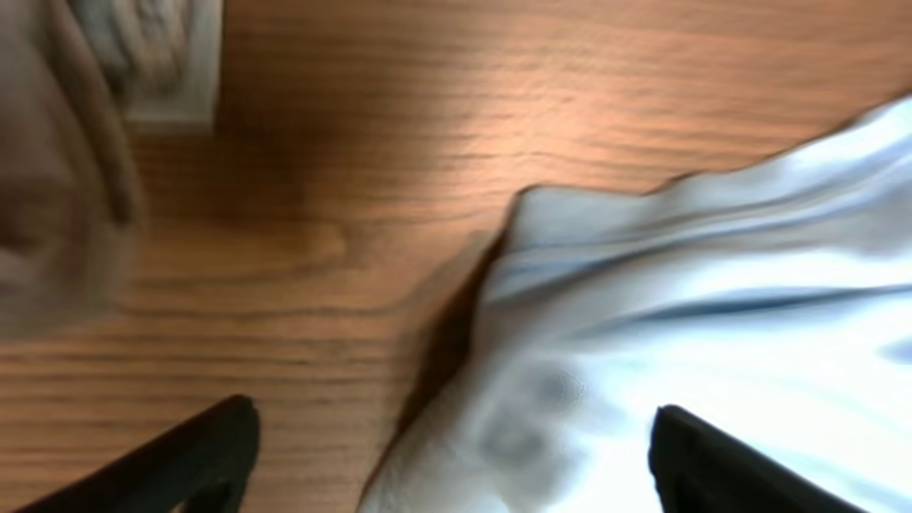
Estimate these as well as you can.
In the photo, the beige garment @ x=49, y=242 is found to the left of the gripper.
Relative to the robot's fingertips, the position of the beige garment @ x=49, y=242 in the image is higher.
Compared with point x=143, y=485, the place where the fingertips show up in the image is higher.
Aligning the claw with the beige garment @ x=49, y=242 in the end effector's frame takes 4.2in left and 0.9in up.
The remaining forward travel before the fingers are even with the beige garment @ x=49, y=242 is 1.6in.
